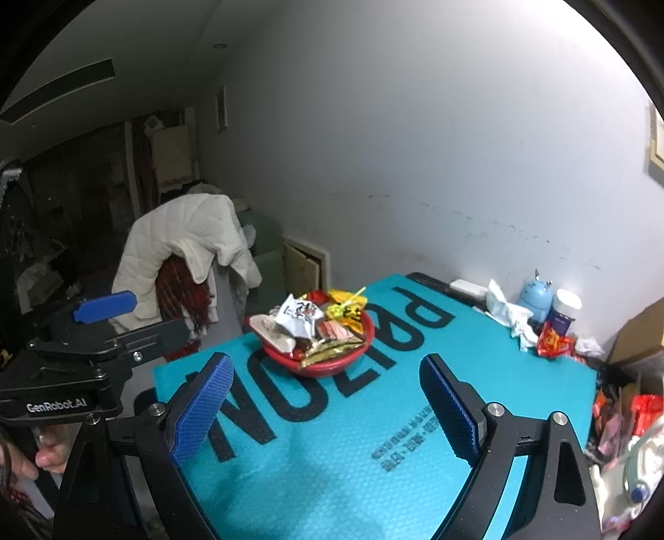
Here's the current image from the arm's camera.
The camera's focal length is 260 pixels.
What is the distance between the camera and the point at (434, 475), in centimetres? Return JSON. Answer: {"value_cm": 22}
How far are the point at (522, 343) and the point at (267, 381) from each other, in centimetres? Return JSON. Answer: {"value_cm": 47}
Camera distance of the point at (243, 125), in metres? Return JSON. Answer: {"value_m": 1.41}
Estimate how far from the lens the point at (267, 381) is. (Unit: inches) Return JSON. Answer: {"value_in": 15}
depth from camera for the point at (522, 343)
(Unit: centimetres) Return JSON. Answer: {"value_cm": 38}
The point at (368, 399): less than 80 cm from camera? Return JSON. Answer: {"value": true}
